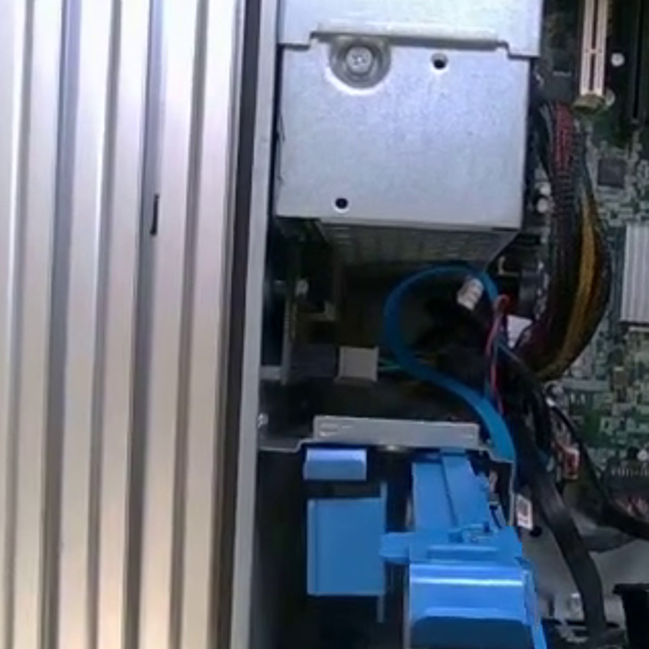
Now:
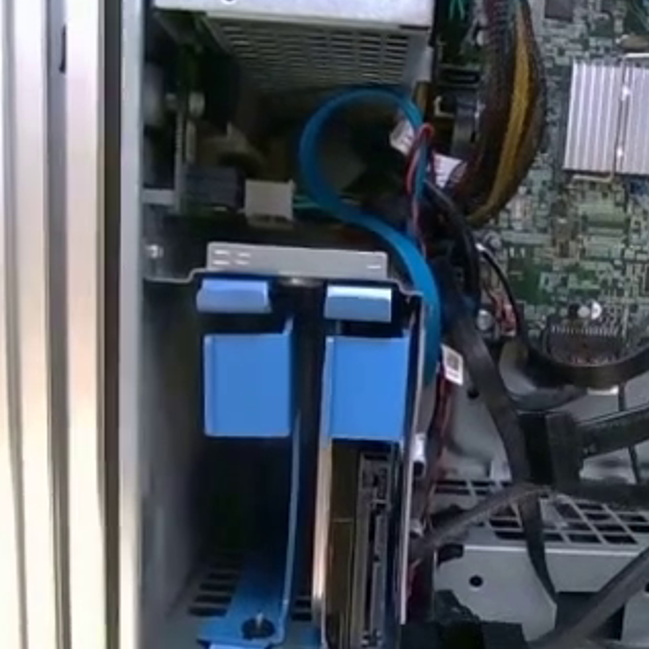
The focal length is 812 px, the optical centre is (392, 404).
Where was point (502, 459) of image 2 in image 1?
[568, 599]
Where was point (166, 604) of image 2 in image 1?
out of view
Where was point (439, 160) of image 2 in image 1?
[509, 321]
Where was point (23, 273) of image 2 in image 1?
[109, 418]
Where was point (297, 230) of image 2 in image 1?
[376, 387]
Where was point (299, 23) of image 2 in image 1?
[402, 226]
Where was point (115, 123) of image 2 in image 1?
[238, 316]
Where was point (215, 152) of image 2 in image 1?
[313, 326]
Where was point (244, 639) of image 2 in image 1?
out of view
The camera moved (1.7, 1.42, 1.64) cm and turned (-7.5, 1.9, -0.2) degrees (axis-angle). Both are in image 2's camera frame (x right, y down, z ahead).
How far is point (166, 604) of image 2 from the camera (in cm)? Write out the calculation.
In image 1: out of view, so can't triangulate
Estimated depth ≈ 25.0 cm
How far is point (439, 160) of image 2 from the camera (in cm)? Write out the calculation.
In image 1: (509, 321)
Lens distortion: small
With the camera's turn undone = (509, 321) rotated by (7.5, -1.9, 0.2) degrees = (484, 212)
Disparity in y = 212 - 160 = 52 px
Pixels from centre = 212 - 404 = -192 px
Depth = (focal length × move down - pixels from centre × move ahead) / disparity = (812 × 1.42 - (-192) × 1.64) / 52 = (1153.04 - (-314.88)) / 52 = 1467.92 / 52 = 28.2 cm
